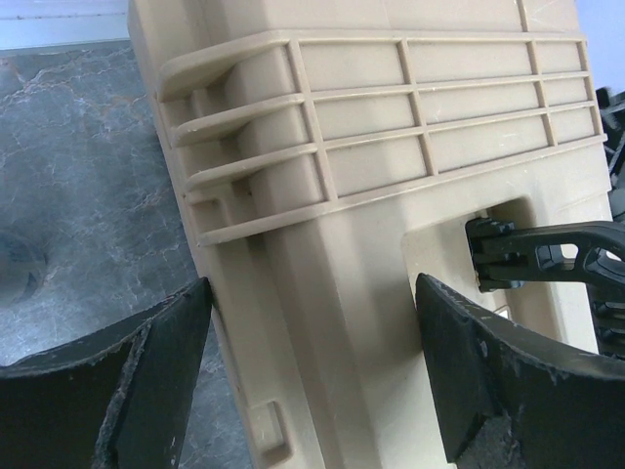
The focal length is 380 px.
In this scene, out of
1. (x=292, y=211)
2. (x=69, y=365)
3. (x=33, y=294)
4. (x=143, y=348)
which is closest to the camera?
(x=69, y=365)

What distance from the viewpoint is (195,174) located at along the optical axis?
0.126 meters

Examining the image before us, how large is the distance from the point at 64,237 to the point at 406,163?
0.829ft

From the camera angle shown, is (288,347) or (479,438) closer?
(479,438)

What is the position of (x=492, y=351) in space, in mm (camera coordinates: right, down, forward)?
(39, 26, 84)

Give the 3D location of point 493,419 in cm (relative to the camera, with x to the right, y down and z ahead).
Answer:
(3.8, 4.0, 8.3)

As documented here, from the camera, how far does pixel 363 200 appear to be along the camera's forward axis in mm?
126

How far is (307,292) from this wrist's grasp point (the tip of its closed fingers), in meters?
0.024

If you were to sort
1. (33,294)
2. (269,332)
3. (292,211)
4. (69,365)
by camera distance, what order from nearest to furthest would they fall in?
(69,365) < (292,211) < (269,332) < (33,294)

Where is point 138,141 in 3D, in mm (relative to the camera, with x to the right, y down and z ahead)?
(-141, -74, 297)

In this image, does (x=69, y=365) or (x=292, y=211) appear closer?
(x=69, y=365)

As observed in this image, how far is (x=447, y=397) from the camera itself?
0.111m

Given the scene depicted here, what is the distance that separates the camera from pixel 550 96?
0.608 feet

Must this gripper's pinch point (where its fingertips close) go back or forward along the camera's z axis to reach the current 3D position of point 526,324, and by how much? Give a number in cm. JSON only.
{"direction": "forward", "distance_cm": 4.3}

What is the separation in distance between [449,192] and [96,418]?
0.131 metres

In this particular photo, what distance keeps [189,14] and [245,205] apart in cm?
6.9

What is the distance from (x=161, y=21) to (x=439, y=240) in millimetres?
140

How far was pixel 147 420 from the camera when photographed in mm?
92

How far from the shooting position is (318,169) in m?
0.119

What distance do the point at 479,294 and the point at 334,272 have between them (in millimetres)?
99

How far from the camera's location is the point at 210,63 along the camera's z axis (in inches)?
4.59

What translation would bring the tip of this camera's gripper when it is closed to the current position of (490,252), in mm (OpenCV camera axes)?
(82, -12, 27)

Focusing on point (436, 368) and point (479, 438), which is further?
point (436, 368)

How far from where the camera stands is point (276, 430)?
14.2 cm

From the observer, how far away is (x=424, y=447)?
13.7cm

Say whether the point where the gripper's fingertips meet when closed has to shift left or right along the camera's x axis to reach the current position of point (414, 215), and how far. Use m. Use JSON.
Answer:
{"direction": "right", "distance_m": 0.037}

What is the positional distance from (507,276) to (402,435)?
0.086 metres
